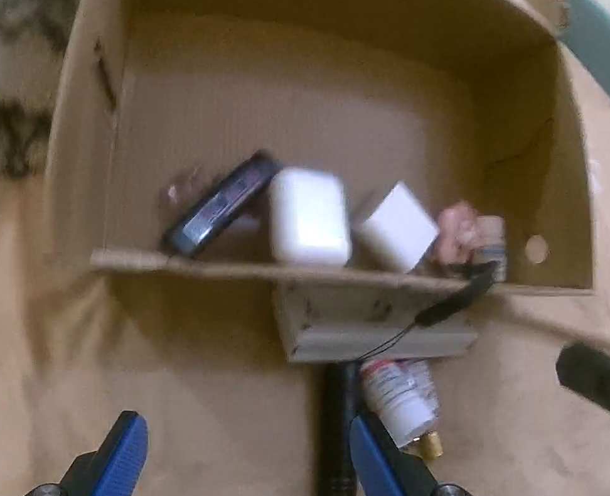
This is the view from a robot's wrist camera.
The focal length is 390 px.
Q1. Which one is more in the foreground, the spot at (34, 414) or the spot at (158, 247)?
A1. the spot at (34, 414)

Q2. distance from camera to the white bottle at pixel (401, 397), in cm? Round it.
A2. 18 centimetres

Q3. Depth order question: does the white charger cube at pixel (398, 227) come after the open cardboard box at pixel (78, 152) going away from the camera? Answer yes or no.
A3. yes

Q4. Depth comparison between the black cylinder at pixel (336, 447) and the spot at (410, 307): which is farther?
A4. the spot at (410, 307)

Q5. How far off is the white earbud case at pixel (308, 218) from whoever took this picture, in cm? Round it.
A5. 20 centimetres

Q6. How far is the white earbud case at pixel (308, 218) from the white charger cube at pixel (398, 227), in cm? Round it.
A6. 6 centimetres

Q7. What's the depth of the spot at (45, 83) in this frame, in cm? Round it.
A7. 16 centimetres

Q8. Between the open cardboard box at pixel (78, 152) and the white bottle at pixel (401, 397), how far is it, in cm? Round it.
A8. 18 centimetres

